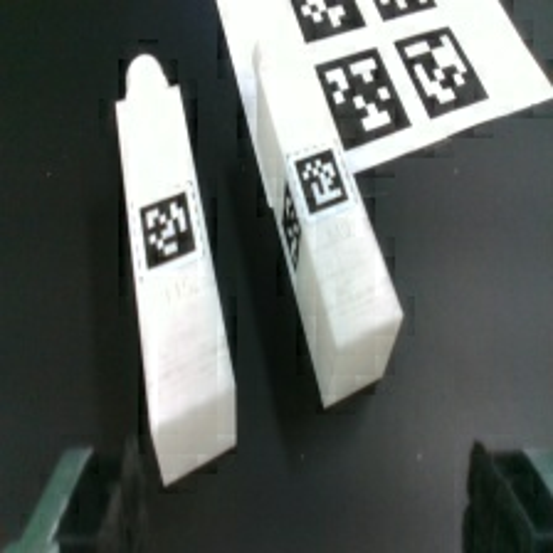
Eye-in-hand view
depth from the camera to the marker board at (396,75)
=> 0.262 meters
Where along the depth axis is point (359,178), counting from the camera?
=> 0.226 meters
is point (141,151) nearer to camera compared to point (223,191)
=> yes
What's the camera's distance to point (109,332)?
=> 0.181 meters
